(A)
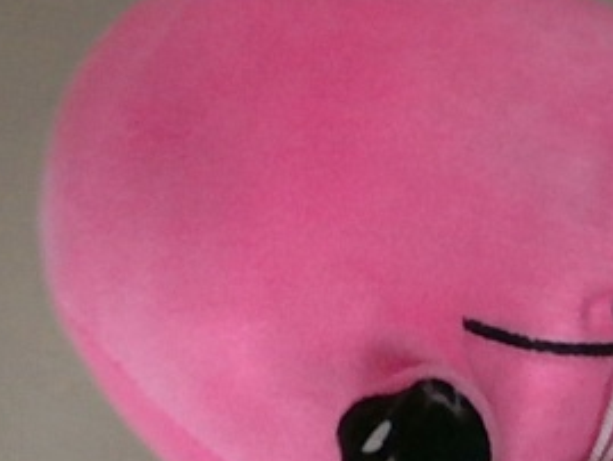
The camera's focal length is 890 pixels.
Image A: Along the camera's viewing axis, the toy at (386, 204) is 18.6 cm out.
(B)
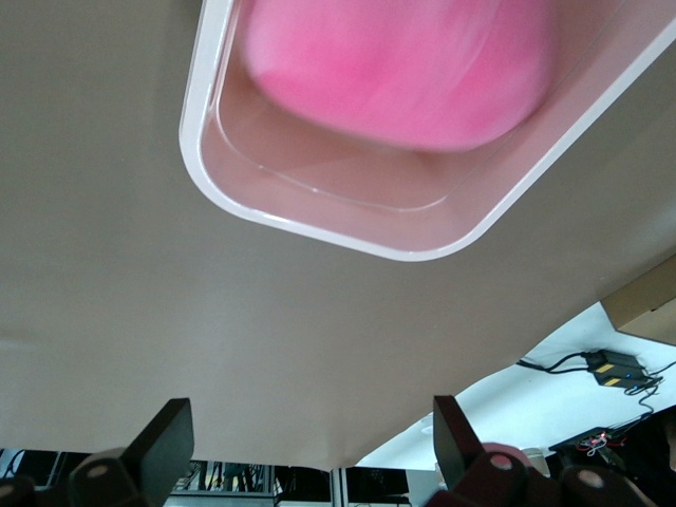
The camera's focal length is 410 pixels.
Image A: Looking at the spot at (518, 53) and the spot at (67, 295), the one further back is the spot at (67, 295).
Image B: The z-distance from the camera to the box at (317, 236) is 32.1 cm.
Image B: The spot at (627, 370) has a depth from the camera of 84.5 cm.
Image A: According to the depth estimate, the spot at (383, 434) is 12.9 cm from the camera.
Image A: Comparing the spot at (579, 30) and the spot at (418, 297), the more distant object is the spot at (579, 30).
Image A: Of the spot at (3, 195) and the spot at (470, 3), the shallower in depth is the spot at (470, 3).
